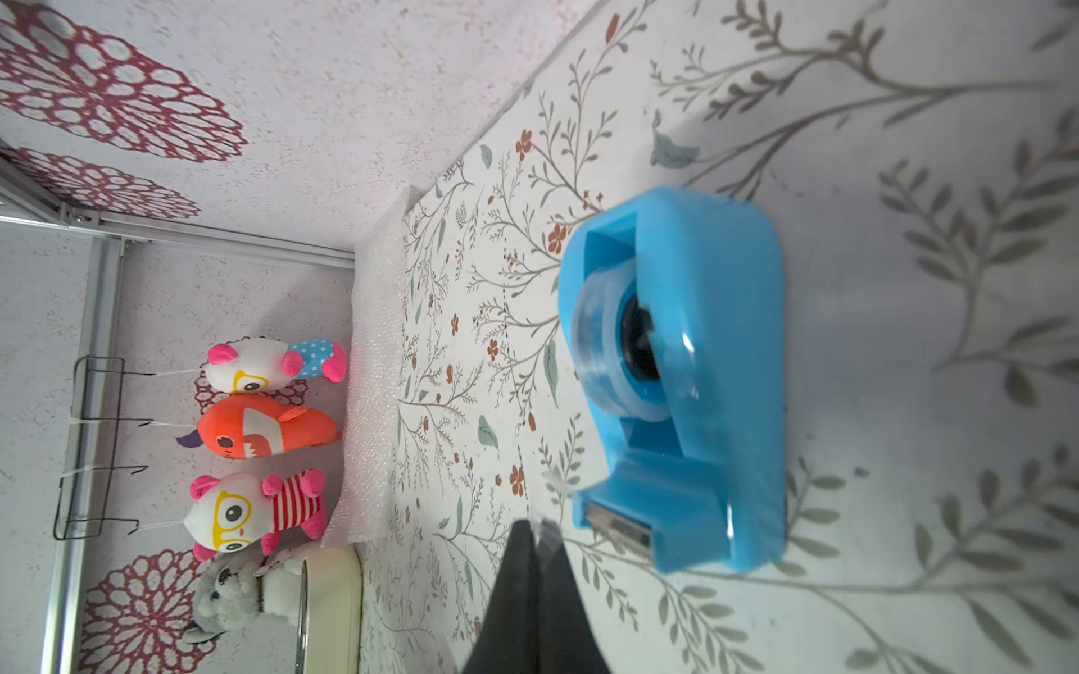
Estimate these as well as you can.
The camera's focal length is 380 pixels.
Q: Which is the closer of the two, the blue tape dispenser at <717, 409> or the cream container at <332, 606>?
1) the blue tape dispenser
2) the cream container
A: 1)
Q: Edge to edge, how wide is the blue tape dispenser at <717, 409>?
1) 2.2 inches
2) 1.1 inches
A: 1)
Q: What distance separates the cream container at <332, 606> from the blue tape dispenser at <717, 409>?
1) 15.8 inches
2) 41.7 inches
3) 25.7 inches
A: 3)
